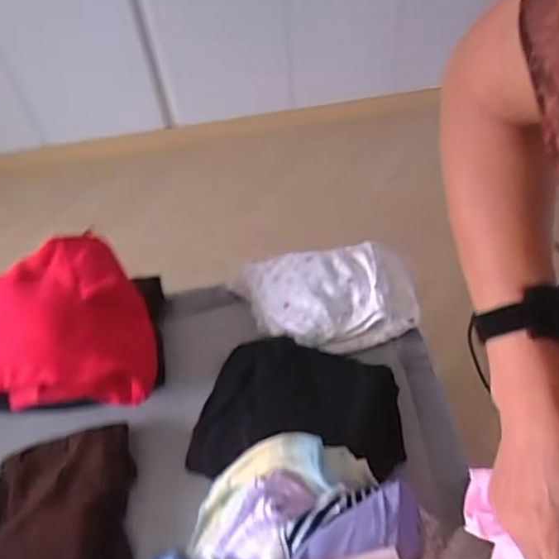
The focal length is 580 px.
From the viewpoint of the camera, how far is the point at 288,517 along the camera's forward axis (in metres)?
0.66

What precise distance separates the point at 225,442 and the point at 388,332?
0.31 m

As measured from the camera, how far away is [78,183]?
2019mm

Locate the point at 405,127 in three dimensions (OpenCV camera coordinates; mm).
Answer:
(423, -506, 1902)

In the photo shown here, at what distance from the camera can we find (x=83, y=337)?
0.84 metres

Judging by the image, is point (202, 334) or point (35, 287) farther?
point (202, 334)

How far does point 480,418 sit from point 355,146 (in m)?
1.00

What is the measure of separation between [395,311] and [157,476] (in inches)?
17.31

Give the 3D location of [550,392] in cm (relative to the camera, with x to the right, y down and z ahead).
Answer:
(17.5, 7.3, 35.5)

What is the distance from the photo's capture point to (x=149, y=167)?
2.00 metres

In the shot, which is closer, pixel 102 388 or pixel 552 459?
pixel 552 459

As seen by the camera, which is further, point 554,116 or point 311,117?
point 311,117

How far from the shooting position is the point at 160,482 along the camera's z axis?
819mm

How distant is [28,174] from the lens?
196.8 cm

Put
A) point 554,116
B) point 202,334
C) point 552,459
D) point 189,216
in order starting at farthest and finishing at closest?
1. point 189,216
2. point 202,334
3. point 552,459
4. point 554,116

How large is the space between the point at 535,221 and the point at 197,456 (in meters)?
0.62

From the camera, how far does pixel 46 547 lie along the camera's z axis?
74.9 centimetres

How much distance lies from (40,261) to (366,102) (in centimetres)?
154.3

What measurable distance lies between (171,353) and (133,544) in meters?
0.36

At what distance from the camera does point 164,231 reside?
1828 mm

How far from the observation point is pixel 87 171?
200.9cm

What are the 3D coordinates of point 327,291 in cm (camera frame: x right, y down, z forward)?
(7.9, 2.0, 93.1)

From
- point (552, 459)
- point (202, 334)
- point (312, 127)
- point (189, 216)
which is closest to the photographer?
point (552, 459)
